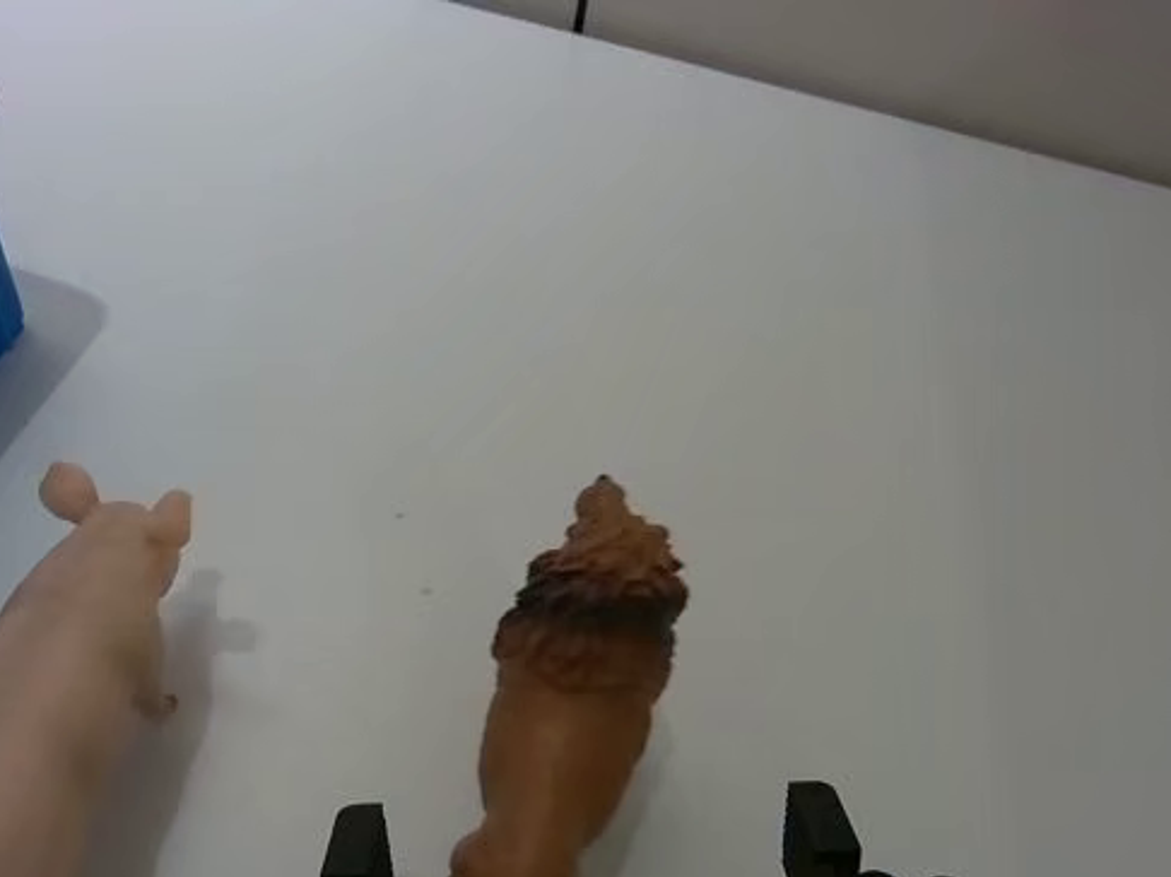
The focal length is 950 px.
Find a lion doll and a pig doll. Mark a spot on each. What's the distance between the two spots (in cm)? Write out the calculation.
Lion doll: at (569, 726), depth ~ 16.6 cm
Pig doll: at (22, 726), depth ~ 15.5 cm
Offset in the image plane ~ 9.0 cm
Depth offset = 16.6 - 15.5 = 1.1 cm
Straight-line distance = sqrt(offset in the image plane**2 + depth offset**2) = sqrt(9.0**2 + 1.1**2) = 9.1 cm
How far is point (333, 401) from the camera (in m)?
0.273
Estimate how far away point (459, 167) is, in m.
0.349
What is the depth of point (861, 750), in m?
0.234
